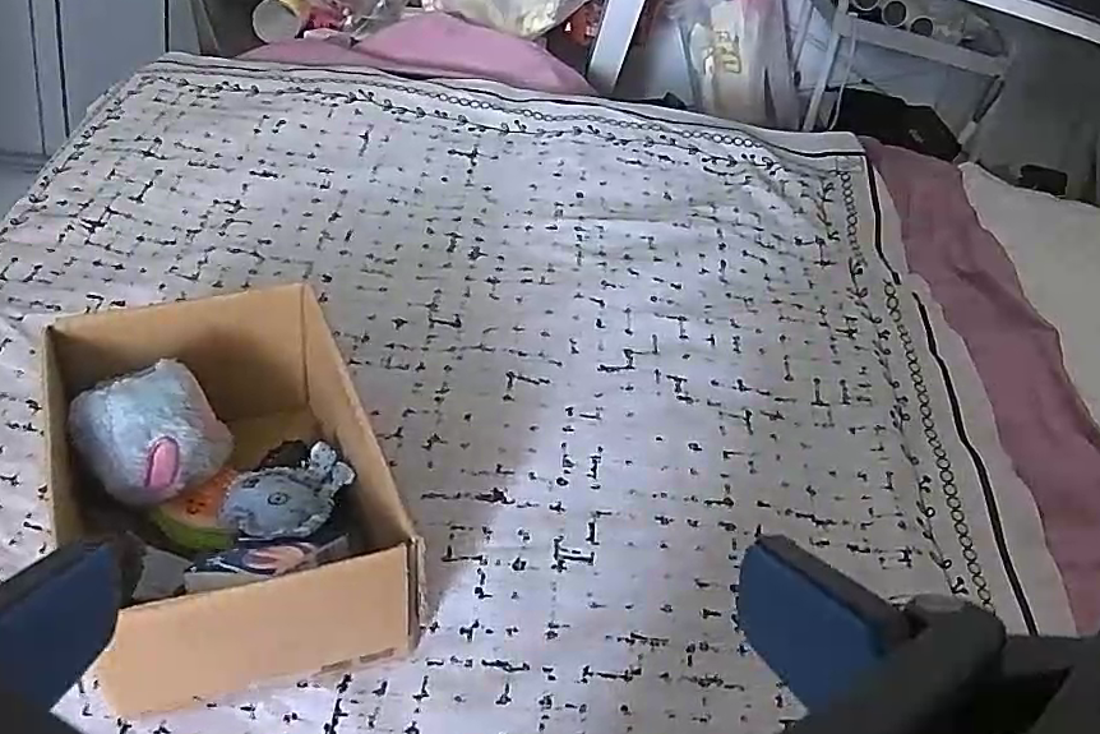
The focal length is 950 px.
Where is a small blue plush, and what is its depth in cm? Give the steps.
Pixel: (148, 437)
Endpoints: (121, 378), (179, 493)
Span in pixels = √((179 - 121)² + (493 - 378)²) = 129 px
Physical span ≈ 6.6 cm
Depth = focal length × physical span / span in pixels = 950 × 6.6 / 129 = 48.6 cm
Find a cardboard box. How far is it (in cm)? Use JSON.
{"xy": [262, 356], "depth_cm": 55.3}
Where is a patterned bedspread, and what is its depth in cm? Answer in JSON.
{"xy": [631, 338], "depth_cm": 65.7}
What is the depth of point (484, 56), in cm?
104.3
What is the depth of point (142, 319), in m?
0.513
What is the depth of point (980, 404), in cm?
64.0
